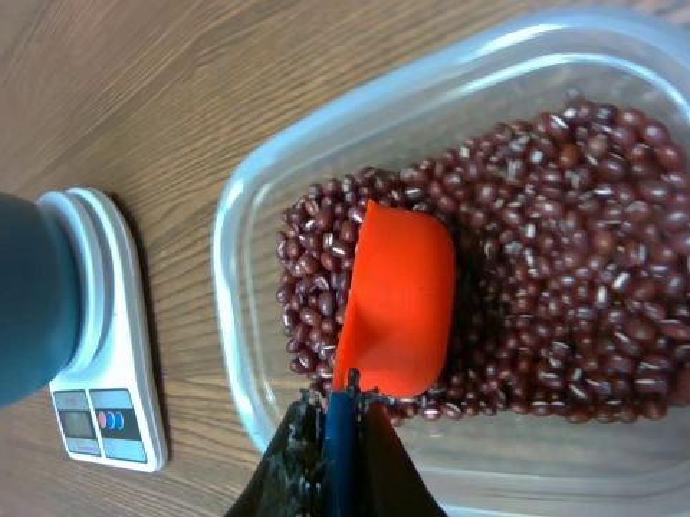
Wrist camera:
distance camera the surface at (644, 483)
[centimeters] 15 cm
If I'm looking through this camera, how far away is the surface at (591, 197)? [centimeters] 13 cm
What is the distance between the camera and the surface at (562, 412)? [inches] 5 in
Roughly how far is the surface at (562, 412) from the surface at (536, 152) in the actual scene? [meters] 0.08 m
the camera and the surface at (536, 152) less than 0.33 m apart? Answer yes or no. yes
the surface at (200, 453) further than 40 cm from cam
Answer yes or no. no
